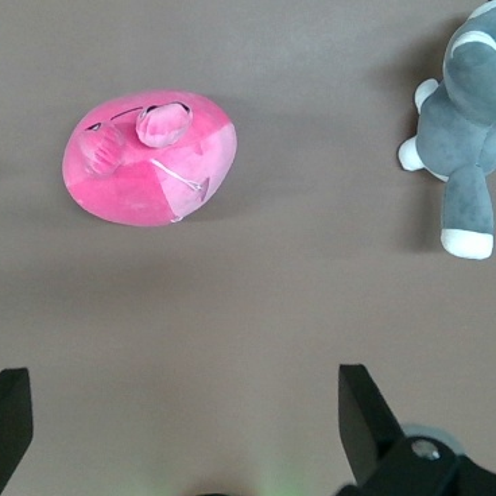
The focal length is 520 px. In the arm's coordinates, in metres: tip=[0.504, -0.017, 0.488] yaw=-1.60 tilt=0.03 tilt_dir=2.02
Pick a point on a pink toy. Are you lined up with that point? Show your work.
Pink toy: pixel (150, 155)
Where the gripper would land: (217, 190)
Error right in the image ≈ -0.061 m
Error up in the image ≈ 0.045 m
Image right, in the arm's axes = (cos(yaw), sin(yaw)) = (cos(-1.60), sin(-1.60)) = (-0.029, -1.000)
Image up, in the arm's axes = (-sin(yaw), cos(yaw)) = (1.000, -0.029)
Move = error right × image right + error up × image up = -0.061 × (-0.029, -1.000) + 0.045 × (1.000, -0.029) = (0.047, 0.060) m
Target = tip + move = (0.504, -0.017) + (0.047, 0.060) = (0.551, 0.043) m
Distance to move = √(0.047² + 0.060²) = 0.076 m
Lined up (within 0.02 m)? 0.076 ≥ 0.02, so no
